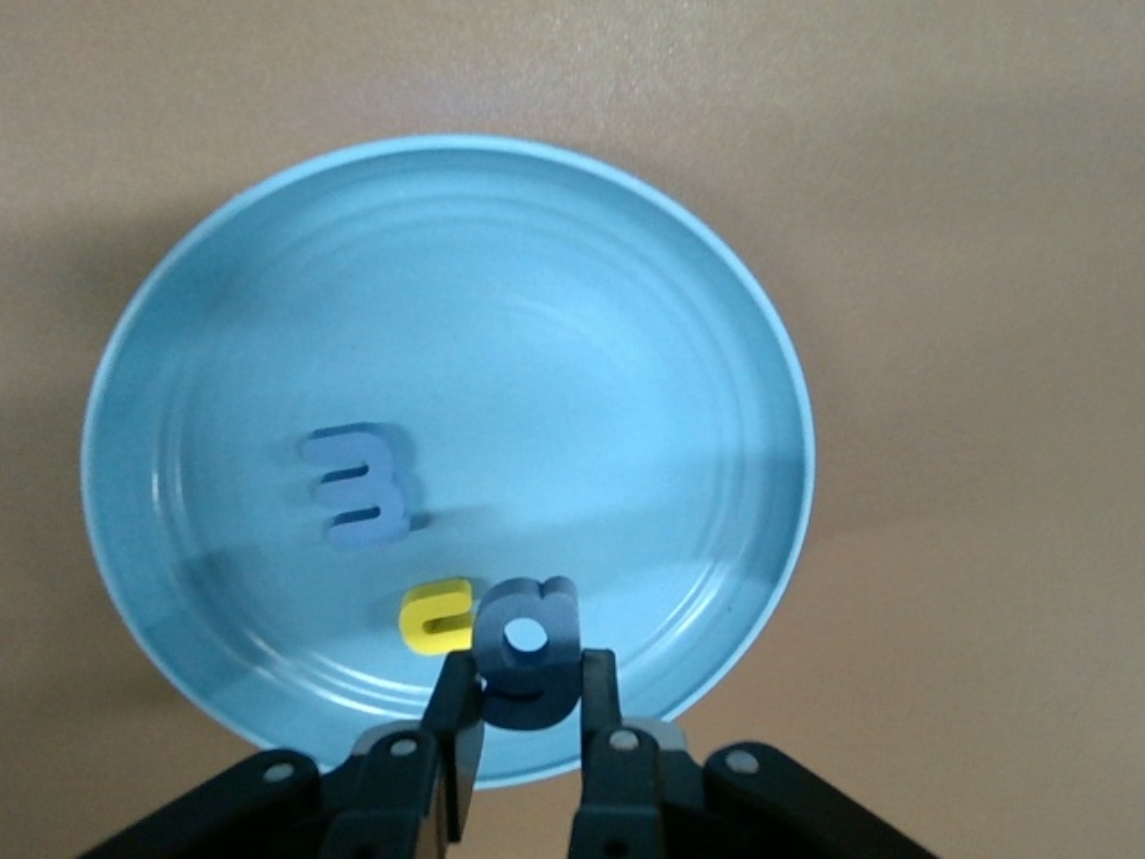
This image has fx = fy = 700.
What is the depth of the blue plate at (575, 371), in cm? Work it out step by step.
Real size ≈ 19.0 cm
Opposite edges: (84, 492), (803, 389)
Size in the image = √((803 - 84)² + (492 - 389)²) = 726 px
Depth = focal length · real size / size in the image = 700 · 19.0 / 726 = 18.3 cm
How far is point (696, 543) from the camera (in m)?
0.22
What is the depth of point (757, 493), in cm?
21.3
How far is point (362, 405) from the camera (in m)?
0.20
